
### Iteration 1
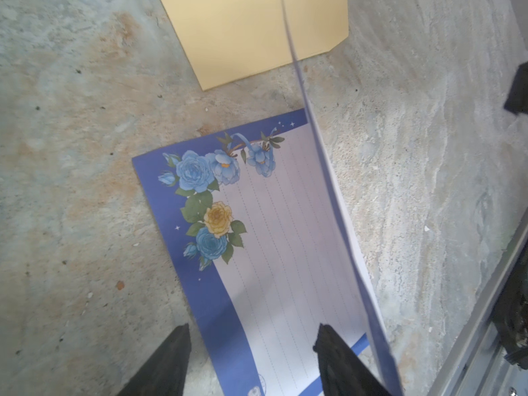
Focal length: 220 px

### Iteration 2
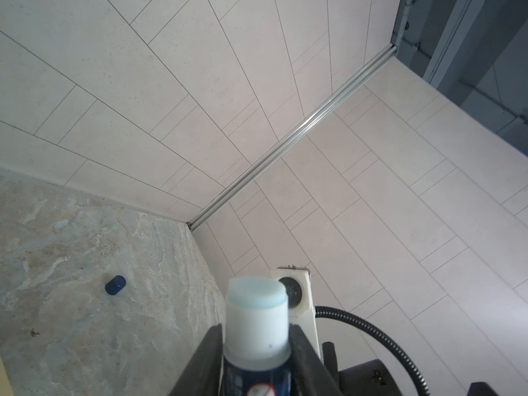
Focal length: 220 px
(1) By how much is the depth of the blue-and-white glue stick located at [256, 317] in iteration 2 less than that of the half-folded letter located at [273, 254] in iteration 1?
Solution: 7.1 centimetres
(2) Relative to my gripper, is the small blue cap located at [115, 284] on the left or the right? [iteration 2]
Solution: left
